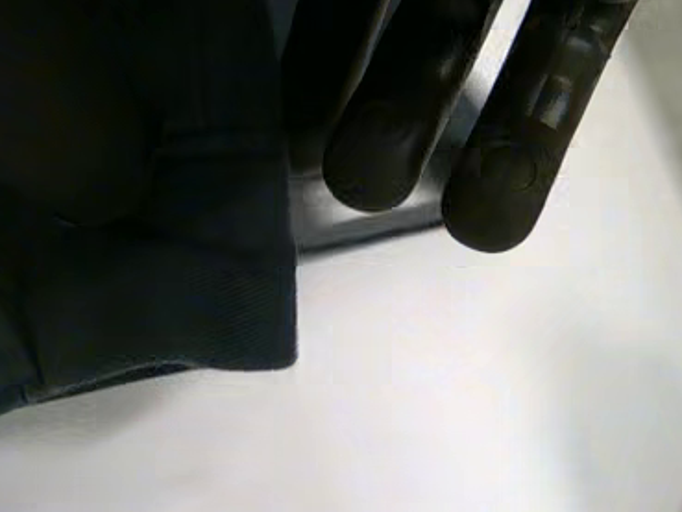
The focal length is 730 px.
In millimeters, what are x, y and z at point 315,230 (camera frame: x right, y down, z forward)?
(-10, -9, 261)

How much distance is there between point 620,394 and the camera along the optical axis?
16.17 inches

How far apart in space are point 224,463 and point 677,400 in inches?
14.17

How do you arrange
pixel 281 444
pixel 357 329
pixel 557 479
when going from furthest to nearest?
1. pixel 557 479
2. pixel 357 329
3. pixel 281 444

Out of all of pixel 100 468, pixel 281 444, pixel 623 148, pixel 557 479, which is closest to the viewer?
pixel 100 468

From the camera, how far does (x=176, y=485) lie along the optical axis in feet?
0.62

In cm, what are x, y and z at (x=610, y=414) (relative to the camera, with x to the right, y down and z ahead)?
(13.9, 8.2, 39.5)

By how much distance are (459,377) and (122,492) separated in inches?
6.31

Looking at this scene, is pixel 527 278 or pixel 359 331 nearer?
pixel 359 331

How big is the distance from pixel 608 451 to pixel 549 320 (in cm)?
7.2

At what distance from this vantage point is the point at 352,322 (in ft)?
0.86

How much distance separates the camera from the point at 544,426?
0.34 metres

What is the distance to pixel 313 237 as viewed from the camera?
0.853 ft

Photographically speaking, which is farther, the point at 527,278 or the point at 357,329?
the point at 527,278

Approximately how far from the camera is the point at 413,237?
12.04 inches

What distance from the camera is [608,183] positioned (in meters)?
0.50

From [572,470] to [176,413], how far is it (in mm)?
220

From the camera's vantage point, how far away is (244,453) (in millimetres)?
210

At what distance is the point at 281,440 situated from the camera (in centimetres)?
22.2

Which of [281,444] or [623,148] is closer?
[281,444]

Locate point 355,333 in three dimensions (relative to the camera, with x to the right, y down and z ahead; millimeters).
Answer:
(5, 27, 263)

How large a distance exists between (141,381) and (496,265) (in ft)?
0.67

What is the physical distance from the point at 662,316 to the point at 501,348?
218 mm
